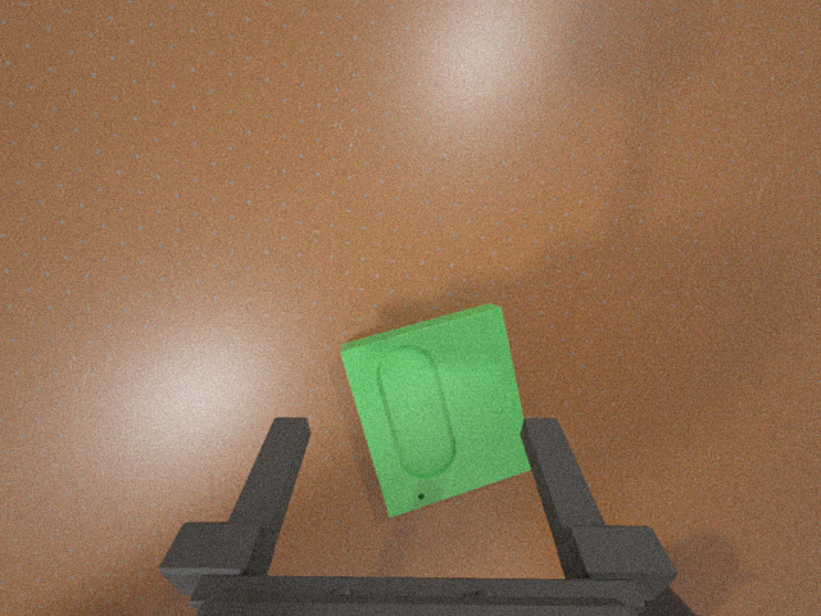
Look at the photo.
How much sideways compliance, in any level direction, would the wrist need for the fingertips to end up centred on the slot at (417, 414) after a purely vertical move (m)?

0.030 meters.

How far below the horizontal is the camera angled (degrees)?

78°.

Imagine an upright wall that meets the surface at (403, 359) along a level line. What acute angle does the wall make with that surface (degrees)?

90°.

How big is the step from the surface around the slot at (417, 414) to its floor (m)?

0.004 meters.

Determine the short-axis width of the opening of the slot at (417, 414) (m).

0.038 meters.

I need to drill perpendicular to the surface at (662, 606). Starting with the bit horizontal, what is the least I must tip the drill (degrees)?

0°.

